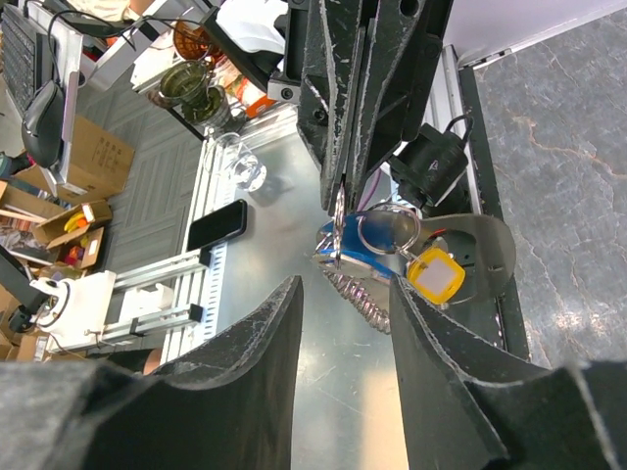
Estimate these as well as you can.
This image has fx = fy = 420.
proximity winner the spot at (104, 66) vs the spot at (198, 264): The spot at (104, 66).
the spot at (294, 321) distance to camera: 4.8 inches.
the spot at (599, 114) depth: 20.4 inches.
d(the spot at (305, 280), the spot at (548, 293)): 14.0 inches.
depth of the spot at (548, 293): 18.5 inches.
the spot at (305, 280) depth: 26.7 inches.
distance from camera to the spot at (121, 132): 127.8 inches.
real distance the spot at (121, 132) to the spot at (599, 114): 130.4 inches.
